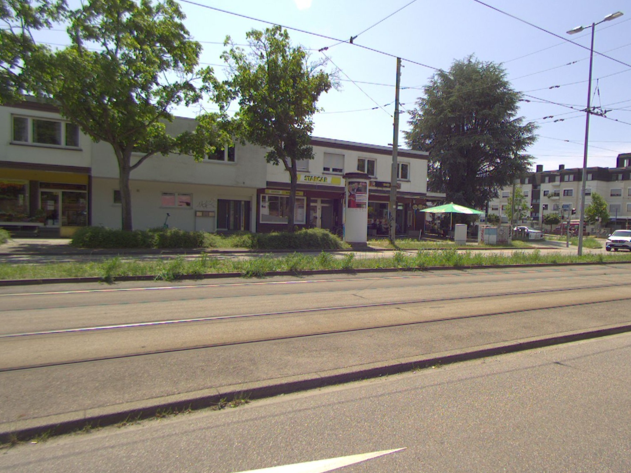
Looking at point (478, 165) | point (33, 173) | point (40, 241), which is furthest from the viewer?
point (478, 165)

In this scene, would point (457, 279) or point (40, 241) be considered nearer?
point (457, 279)

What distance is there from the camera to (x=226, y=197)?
30673mm

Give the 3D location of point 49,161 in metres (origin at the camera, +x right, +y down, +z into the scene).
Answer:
(-13.97, -3.83, 24.11)

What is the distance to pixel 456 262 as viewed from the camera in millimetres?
14192

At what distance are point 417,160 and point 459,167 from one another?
11813 millimetres

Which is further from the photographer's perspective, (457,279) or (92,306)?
(457,279)

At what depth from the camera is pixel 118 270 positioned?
32.1 ft

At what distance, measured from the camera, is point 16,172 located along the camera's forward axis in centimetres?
2522

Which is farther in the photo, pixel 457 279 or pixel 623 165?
pixel 623 165

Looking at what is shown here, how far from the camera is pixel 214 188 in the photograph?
29.8 meters

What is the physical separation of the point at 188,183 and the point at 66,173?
264 inches

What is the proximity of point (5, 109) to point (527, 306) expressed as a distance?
85.2 ft

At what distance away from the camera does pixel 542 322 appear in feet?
21.7

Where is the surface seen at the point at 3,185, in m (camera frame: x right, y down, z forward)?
(-17.14, -2.72, 25.34)

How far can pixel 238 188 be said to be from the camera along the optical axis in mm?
30502

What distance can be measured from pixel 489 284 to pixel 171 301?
7.23 m

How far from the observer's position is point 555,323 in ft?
21.1

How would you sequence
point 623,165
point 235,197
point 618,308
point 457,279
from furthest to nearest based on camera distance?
1. point 623,165
2. point 235,197
3. point 457,279
4. point 618,308

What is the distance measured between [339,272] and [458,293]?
11.7ft

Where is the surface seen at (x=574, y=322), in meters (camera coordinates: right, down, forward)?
(4.11, 1.32, 6.55)

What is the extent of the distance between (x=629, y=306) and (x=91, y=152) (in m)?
25.6

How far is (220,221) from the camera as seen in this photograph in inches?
1204
